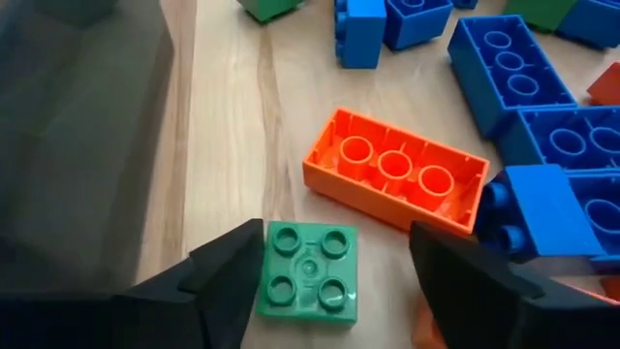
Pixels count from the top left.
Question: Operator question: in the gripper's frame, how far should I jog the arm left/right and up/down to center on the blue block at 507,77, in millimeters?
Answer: right by 78; up by 48

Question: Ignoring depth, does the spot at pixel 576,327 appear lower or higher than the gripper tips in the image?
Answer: lower

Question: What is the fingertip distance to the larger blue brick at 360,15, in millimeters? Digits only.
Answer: 106

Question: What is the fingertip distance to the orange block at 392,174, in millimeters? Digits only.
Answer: 30

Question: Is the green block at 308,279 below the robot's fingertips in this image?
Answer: yes

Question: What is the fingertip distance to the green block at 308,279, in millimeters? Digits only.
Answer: 21

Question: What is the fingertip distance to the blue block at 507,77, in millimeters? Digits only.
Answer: 105

